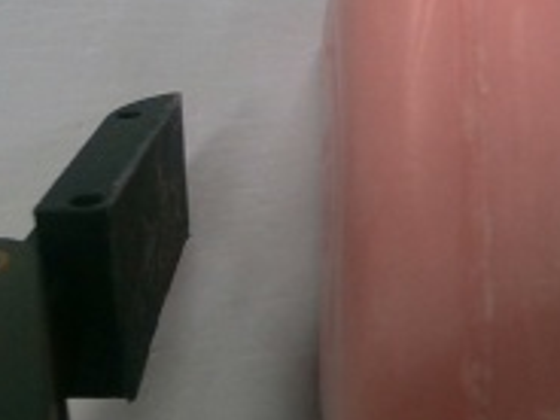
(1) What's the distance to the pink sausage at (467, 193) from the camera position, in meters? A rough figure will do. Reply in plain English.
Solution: The pink sausage at (467, 193) is at a depth of 0.07 m.
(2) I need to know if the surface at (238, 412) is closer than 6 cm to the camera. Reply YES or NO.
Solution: NO.
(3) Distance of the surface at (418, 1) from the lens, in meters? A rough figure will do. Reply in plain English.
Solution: From the viewpoint of this photo, the surface at (418, 1) is 0.07 m away.
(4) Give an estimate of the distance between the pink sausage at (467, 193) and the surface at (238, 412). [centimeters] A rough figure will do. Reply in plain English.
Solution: Straight-line distance, the pink sausage at (467, 193) to the surface at (238, 412): 7 cm.
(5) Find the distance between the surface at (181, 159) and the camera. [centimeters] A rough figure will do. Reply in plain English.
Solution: In camera coordinates, the surface at (181, 159) has a depth of 10 cm.
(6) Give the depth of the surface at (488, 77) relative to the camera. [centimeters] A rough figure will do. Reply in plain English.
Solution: From the lens, the surface at (488, 77) is about 7 cm away.
